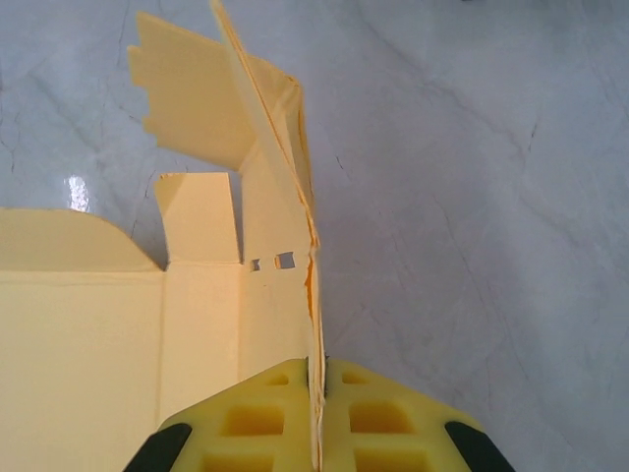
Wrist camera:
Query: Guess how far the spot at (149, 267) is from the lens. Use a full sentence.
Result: From the lens, the spot at (149, 267) is about 18.7 cm away.
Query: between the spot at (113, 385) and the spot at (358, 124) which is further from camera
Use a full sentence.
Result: Comparing how far the spot at (113, 385) and the spot at (358, 124) are from the camera, the farther is the spot at (358, 124).
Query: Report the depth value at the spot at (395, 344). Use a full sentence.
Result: The range from the camera to the spot at (395, 344) is 19.7 cm.
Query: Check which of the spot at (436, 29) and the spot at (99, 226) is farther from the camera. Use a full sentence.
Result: Of the spot at (436, 29) and the spot at (99, 226), the more remote from the camera is the spot at (436, 29).
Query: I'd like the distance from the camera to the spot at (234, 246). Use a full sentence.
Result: In camera coordinates, the spot at (234, 246) has a depth of 18.5 cm.
